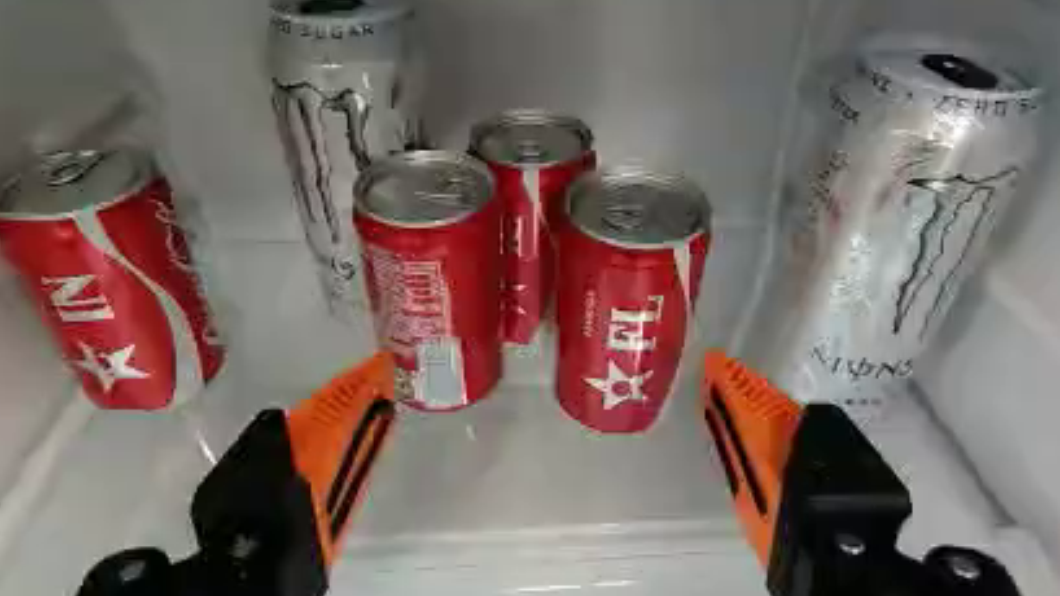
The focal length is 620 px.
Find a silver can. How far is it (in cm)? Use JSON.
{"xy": [913, 234], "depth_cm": 20.5}
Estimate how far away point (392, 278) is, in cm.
23.2
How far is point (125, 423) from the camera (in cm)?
29.5
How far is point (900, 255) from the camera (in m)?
0.210
